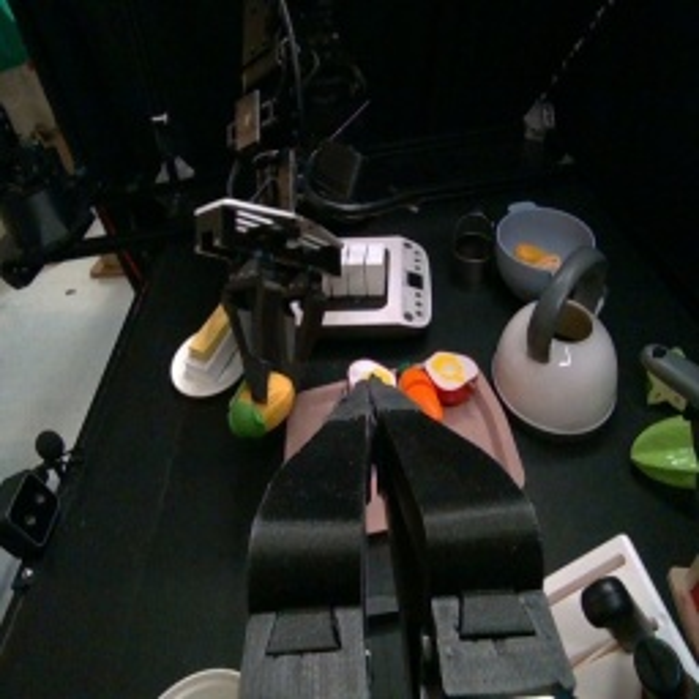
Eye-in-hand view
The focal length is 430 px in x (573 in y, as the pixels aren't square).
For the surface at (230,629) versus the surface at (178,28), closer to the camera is the surface at (230,629).
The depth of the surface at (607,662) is 28.9 centimeters.
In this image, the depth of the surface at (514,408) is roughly 43.8 centimeters.
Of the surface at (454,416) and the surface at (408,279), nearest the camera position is the surface at (454,416).
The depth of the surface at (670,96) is 57.0 centimeters.
